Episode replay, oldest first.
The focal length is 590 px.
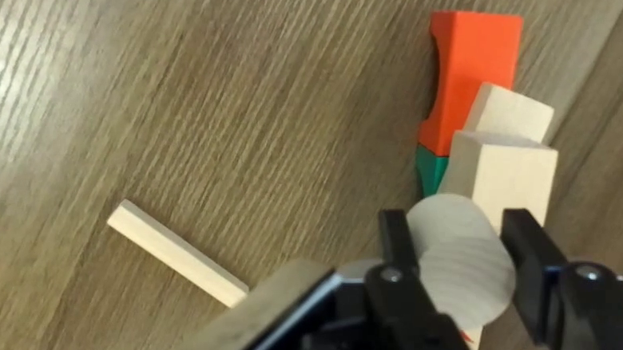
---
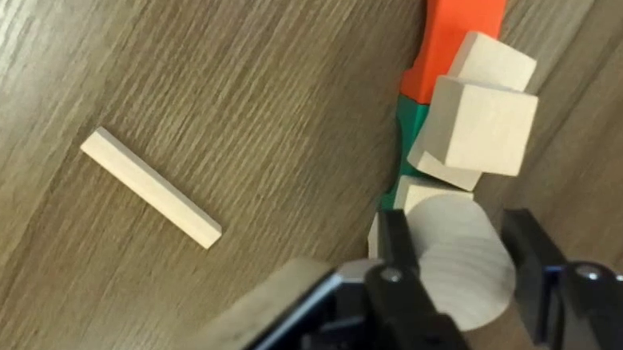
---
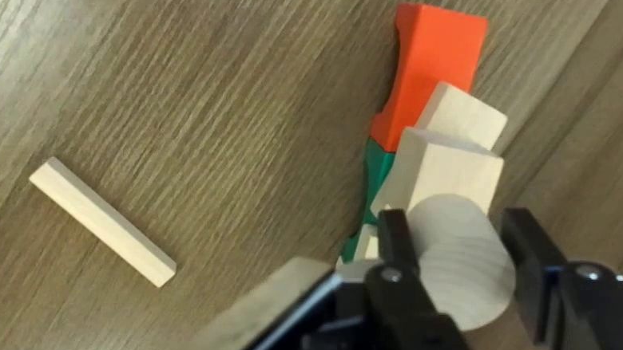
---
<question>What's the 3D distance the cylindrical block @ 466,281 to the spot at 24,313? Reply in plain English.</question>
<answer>Going straight from the cylindrical block @ 466,281 to the spot at 24,313 covers 21 cm.</answer>
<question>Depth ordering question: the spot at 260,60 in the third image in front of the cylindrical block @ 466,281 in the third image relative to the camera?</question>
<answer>No</answer>
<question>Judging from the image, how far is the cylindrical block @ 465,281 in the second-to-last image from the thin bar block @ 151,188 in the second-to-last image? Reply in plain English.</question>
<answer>From the cylindrical block @ 465,281 in the second-to-last image to the thin bar block @ 151,188 in the second-to-last image it is 16 cm.</answer>
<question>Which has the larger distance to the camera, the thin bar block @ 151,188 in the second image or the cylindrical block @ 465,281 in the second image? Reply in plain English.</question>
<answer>Of the thin bar block @ 151,188 in the second image and the cylindrical block @ 465,281 in the second image, the one farther from the camera is the thin bar block.</answer>
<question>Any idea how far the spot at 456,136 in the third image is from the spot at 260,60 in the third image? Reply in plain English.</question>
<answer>A string stretched from the spot at 456,136 in the third image to the spot at 260,60 in the third image would measure 9 cm.</answer>
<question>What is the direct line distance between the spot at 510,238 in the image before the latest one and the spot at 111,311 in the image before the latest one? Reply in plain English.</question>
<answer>The direct distance between the spot at 510,238 in the image before the latest one and the spot at 111,311 in the image before the latest one works out to 21 cm.</answer>
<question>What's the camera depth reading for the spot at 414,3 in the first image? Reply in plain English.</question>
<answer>By my estimate, the spot at 414,3 in the first image is 27 cm from the camera.</answer>
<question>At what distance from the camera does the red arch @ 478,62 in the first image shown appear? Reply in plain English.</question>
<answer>The camera sees the red arch @ 478,62 in the first image shown at a depth of 24 cm.</answer>
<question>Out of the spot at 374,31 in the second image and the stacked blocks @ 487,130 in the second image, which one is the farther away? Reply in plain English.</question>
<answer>Seen from the camera, of the spot at 374,31 in the second image and the stacked blocks @ 487,130 in the second image the further one is the spot at 374,31 in the second image.</answer>
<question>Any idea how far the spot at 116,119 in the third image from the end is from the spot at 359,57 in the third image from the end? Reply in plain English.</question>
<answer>The distance from the spot at 116,119 in the third image from the end to the spot at 359,57 in the third image from the end is 11 cm.</answer>
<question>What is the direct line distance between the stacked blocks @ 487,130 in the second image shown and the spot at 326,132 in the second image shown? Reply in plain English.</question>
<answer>The Euclidean distance from the stacked blocks @ 487,130 in the second image shown to the spot at 326,132 in the second image shown measures 9 cm.</answer>
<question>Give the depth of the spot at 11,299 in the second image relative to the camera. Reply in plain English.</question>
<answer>Measured from the camera, the spot at 11,299 in the second image is 29 cm away.</answer>
